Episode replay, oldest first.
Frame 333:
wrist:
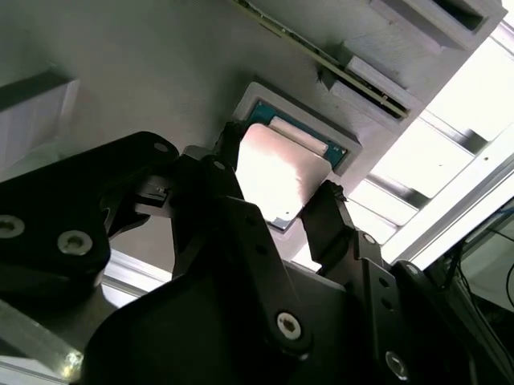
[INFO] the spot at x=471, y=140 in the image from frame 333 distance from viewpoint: 15.8cm
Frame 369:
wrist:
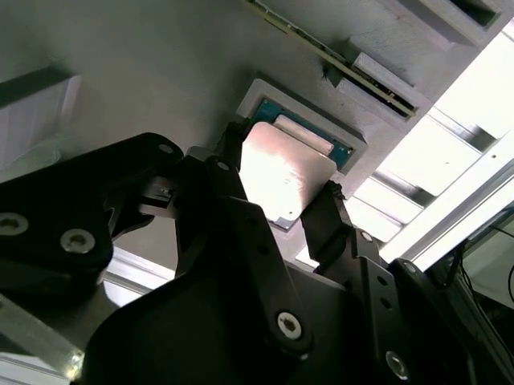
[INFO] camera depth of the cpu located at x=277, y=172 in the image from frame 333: 14.6cm
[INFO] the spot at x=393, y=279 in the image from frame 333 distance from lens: 9.6cm
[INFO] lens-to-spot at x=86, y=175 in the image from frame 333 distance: 8.2cm
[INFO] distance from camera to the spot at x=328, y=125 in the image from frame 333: 13.8cm
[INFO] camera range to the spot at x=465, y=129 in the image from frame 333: 15.5cm
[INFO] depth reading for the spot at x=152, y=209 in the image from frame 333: 10.7cm
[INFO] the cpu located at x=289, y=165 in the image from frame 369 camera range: 14.0cm
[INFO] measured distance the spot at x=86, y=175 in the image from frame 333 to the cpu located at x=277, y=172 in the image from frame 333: 8.4cm
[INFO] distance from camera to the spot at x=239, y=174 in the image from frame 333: 14.6cm
